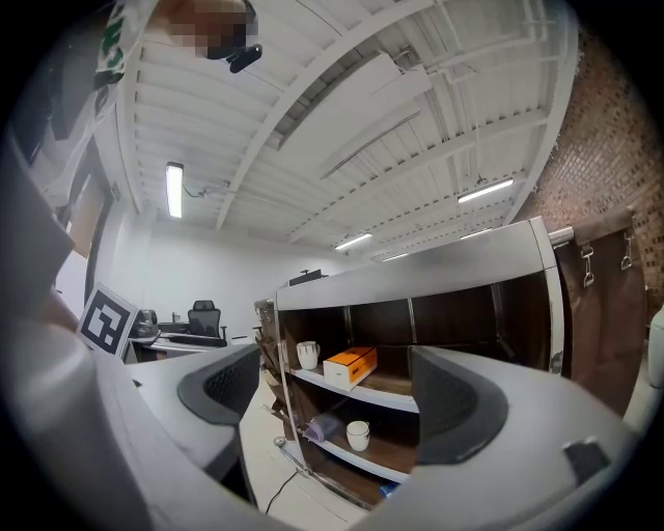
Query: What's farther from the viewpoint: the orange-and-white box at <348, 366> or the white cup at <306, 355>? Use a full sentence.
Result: For the orange-and-white box at <348, 366> versus the white cup at <306, 355>, the deeper object is the white cup.
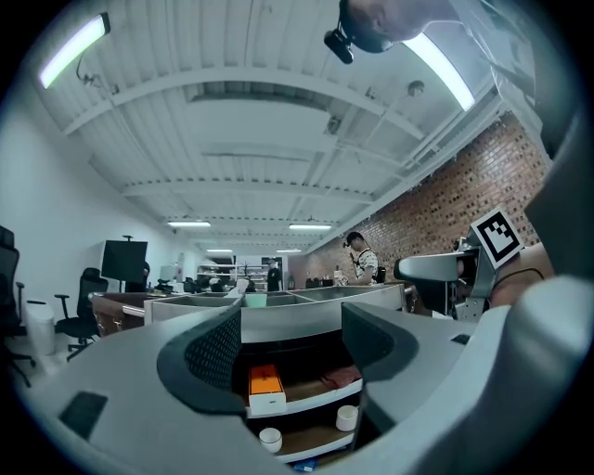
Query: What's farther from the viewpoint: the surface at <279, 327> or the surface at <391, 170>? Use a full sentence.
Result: For the surface at <279, 327> versus the surface at <391, 170>, the deeper object is the surface at <391, 170>.
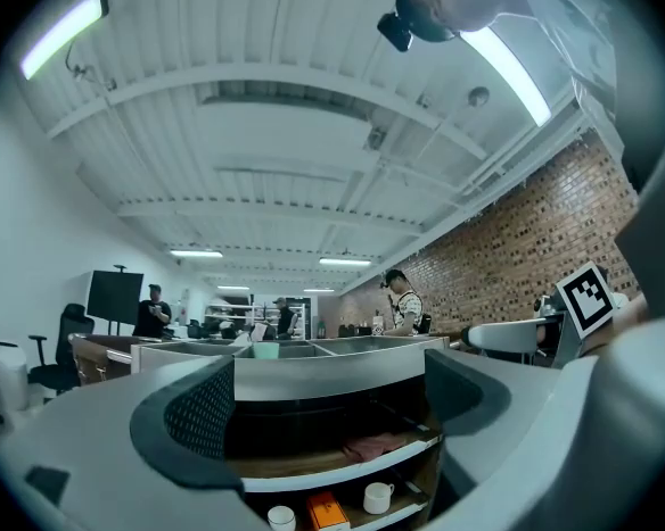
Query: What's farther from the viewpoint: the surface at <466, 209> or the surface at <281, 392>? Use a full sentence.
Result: For the surface at <466, 209> versus the surface at <281, 392>, the deeper object is the surface at <466, 209>.
